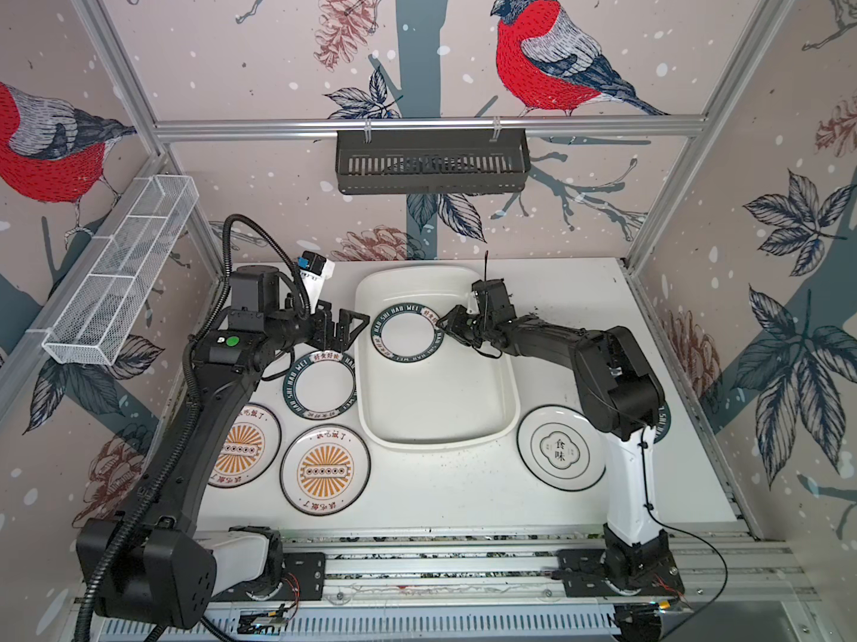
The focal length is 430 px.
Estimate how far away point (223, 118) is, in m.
0.94
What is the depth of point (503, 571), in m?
0.77
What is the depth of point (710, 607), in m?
0.70
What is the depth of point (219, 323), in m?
0.59
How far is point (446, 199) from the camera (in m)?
1.13
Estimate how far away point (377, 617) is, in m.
0.72
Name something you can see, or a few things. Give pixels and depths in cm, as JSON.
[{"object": "white wire mesh basket", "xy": [95, 323], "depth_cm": 71.8}]
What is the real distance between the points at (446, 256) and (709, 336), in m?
0.66
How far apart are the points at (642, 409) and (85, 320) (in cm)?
86.3
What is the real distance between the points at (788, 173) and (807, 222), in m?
0.10
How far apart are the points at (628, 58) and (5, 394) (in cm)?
118.6
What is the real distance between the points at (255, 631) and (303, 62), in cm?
104.5
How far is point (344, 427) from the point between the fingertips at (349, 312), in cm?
28.8
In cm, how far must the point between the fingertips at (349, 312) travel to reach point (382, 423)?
29.1
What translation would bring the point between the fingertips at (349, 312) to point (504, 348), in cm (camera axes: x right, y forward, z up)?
28.5, 5.0, -7.0
